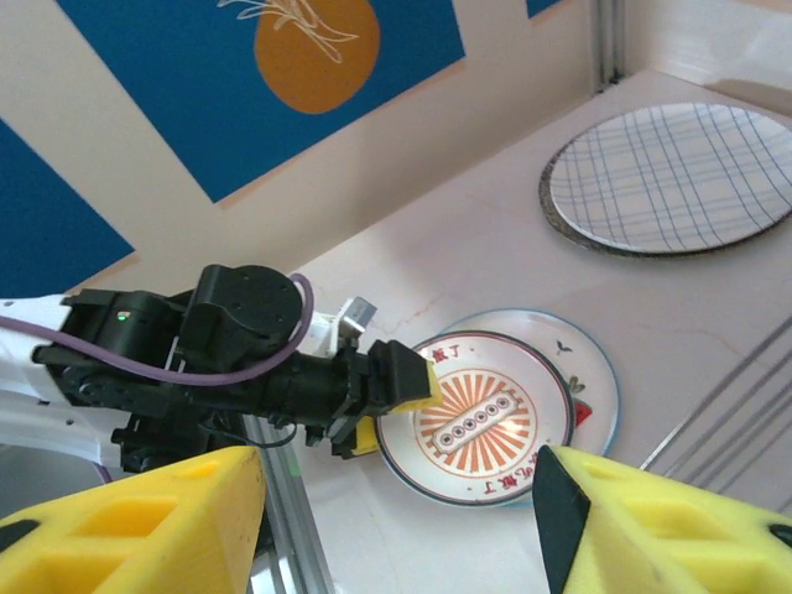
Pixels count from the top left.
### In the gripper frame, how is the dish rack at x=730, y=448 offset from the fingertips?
0.262 m to the right, 0.205 m down and 0.219 m forward

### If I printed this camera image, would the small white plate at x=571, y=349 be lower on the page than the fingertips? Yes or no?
No

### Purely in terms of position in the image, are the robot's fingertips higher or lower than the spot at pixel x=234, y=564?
Higher

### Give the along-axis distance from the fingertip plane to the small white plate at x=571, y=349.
0.341 m

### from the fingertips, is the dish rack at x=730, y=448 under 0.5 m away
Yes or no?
Yes

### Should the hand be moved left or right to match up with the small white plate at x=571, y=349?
Right

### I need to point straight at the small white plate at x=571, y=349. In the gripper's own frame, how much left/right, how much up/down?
0.172 m to the right and 0.192 m down

